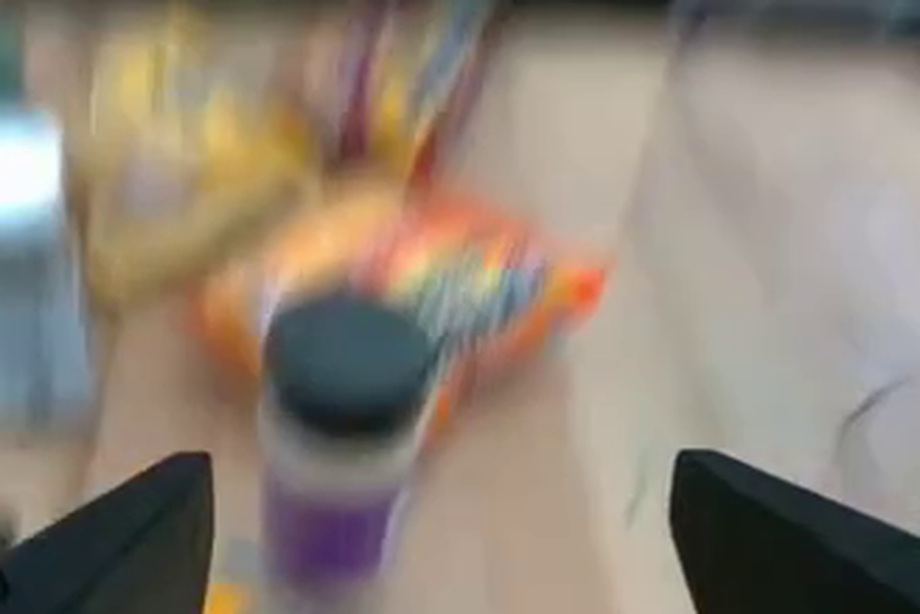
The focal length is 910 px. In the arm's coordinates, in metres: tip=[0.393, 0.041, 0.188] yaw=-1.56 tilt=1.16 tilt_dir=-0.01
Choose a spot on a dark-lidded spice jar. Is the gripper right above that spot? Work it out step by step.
Dark-lidded spice jar: at (343, 452)
Spot straight below the gripper: below the image
Gap right in the image ≈ -0.008 m
Gap up in the image ≈ 0.078 m
Image right, in the arm's axes = (cos(yaw), sin(yaw)) = (cos(-1.56), sin(-1.56)) = (0.011, -1.000)
Image up, in the arm's axes = (-sin(yaw), cos(yaw)) = (1.000, 0.011)
Move = gap right × image right + gap up × image up = -0.008 × (0.011, -1.000) + 0.078 × (1.000, 0.011) = (0.078, 0.009) m
Goal = tip + move = (0.393, 0.041) + (0.078, 0.009) = (0.471, 0.050) m
Length of the move = √(0.078² + 0.009²) = 0.079 m
Lined up (within 0.02 m)? 0.079 ≥ 0.02, so no
